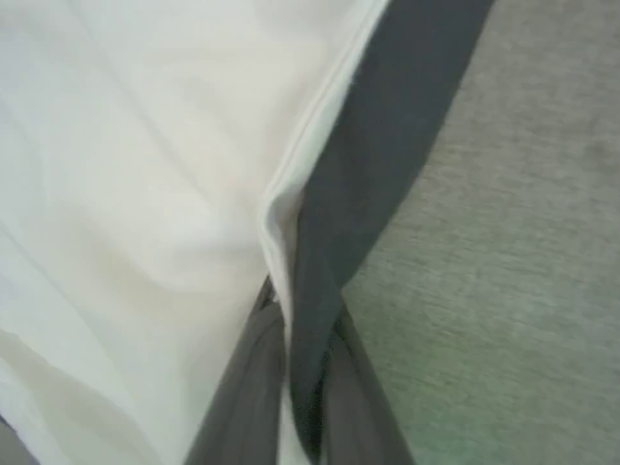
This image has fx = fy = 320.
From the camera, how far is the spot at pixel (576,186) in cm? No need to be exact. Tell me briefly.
Approximately 8 centimetres.
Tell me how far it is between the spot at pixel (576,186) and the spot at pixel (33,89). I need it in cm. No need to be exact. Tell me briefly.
Roughly 18 centimetres in a straight line.
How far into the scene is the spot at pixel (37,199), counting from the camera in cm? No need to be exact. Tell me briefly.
Roughly 12 centimetres from the viewpoint.
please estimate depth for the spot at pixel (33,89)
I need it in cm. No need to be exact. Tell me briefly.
Depth: 11 centimetres.
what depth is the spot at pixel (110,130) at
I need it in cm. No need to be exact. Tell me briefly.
11 centimetres, roughly.
